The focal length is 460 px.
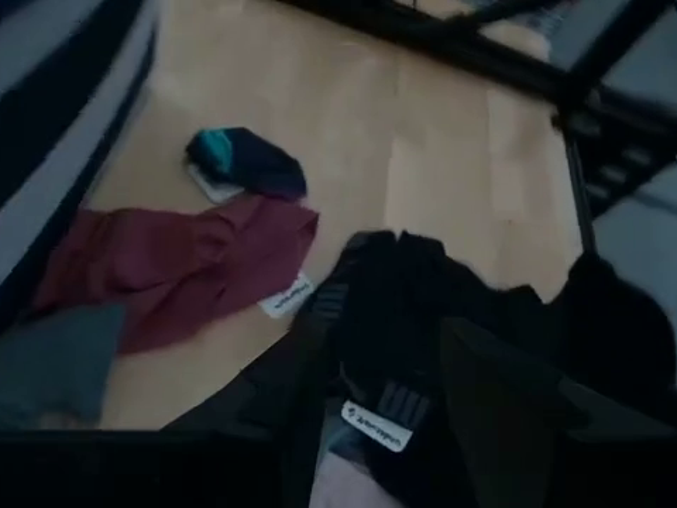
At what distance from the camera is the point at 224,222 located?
0.382 metres

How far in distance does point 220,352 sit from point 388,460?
14.7 cm

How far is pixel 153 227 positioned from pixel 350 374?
18.6cm

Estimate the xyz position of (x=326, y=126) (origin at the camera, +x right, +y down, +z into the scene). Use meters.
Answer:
(-0.013, -0.141, 0.508)

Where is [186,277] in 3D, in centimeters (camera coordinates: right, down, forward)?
(-11.5, 1.8, 34.8)

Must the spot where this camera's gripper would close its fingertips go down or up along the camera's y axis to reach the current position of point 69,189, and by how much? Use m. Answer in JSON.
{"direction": "up", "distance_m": 0.062}

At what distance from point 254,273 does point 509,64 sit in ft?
1.684

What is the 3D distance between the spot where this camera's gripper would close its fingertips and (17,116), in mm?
177

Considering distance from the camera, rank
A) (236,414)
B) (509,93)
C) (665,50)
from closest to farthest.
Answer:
(236,414)
(509,93)
(665,50)

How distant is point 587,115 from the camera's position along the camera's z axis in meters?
0.674

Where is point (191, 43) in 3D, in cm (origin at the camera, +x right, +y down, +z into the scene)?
(-16.6, -23.7, 51.4)

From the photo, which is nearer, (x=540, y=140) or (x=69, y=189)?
(x=69, y=189)

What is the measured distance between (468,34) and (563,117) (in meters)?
0.182

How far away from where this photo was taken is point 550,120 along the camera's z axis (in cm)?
64.9

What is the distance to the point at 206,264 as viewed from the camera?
35.7 cm

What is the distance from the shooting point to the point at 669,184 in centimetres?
206.3

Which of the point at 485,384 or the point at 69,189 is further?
the point at 69,189

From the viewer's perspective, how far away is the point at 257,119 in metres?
0.485

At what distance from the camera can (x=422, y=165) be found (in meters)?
0.522

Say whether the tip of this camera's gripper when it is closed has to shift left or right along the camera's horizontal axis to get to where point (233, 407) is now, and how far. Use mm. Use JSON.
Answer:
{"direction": "left", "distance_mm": 26}

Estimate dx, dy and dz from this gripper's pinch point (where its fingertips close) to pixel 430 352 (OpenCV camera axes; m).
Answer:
(0.056, 0.051, 0.221)

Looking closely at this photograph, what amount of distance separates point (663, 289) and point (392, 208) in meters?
1.707

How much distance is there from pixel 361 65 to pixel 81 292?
434 millimetres

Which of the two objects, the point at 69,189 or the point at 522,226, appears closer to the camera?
the point at 69,189

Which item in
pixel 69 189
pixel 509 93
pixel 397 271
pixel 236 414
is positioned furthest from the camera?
pixel 509 93

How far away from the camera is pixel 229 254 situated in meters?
0.370

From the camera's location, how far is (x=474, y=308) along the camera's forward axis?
369 millimetres
